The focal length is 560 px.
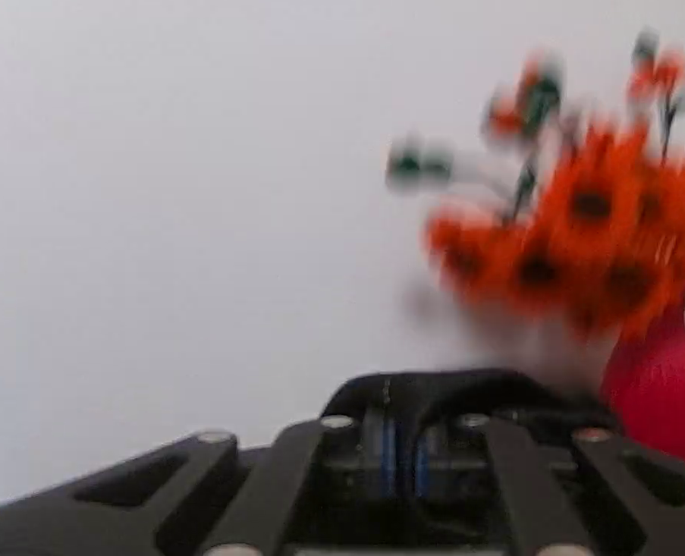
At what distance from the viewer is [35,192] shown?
1.273 feet

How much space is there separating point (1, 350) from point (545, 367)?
446mm

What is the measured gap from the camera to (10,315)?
402 mm

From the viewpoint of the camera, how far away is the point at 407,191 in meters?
0.403

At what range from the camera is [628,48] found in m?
0.406

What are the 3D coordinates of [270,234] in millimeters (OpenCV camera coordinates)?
(-51, -30, 404)

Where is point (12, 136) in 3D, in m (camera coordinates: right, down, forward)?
(-0.257, -0.105, 0.379)

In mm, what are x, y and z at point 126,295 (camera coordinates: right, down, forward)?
(-161, 14, 404)

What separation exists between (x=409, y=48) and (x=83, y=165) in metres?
0.253

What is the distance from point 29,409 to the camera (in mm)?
416

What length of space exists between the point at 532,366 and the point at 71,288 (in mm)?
364

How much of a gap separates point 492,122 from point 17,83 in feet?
1.202

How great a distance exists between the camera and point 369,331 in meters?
0.418

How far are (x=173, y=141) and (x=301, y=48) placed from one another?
4.40 inches

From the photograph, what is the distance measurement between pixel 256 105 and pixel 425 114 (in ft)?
0.397

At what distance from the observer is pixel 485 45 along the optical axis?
38.8cm

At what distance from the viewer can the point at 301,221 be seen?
403 millimetres

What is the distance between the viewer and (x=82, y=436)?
1.386 feet
